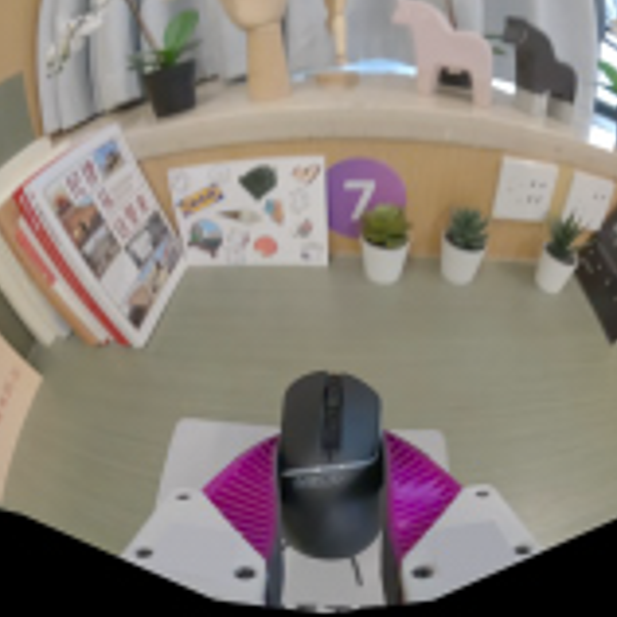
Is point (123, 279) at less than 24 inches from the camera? Yes
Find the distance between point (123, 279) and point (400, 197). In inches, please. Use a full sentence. The vector from point (123, 279) to point (400, 197) has a length of 13.7 inches.
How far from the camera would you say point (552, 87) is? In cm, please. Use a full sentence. Along the camera's viewing axis, point (552, 87) is 30.7 centimeters out.
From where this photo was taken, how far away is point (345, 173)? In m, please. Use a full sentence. Looking through the camera, point (345, 173) is about 0.383 meters away.
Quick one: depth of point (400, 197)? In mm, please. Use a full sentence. Point (400, 197) sits 395 millimeters from the camera.
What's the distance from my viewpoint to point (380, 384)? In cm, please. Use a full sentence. Point (380, 384) appears at a camera distance of 32.4 centimeters.
